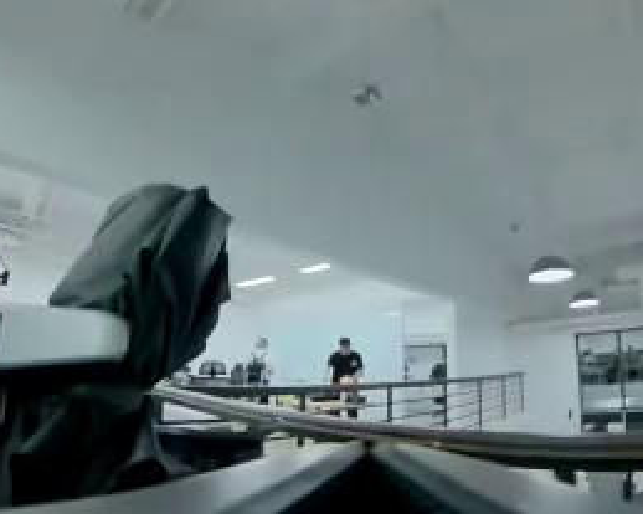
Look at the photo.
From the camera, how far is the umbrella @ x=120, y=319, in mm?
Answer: 186 mm
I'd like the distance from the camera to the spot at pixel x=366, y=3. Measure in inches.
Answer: 96.4 in
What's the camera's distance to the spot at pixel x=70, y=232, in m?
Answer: 6.168 m
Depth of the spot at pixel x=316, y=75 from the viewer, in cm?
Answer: 317.4 cm
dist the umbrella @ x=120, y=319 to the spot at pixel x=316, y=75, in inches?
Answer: 134.4 in
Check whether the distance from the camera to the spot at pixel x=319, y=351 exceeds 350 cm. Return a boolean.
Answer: true
